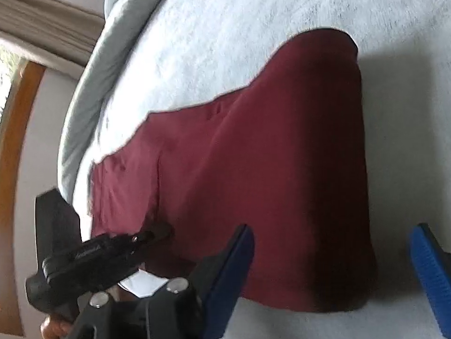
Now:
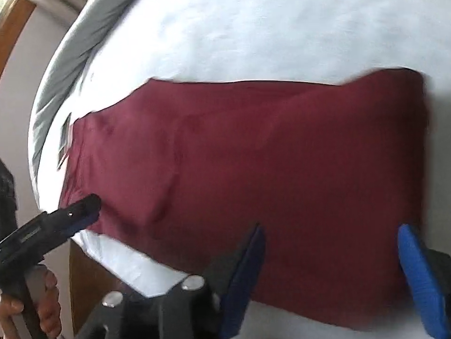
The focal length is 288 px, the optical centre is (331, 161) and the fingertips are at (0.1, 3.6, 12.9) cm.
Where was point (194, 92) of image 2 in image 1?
[185, 115]
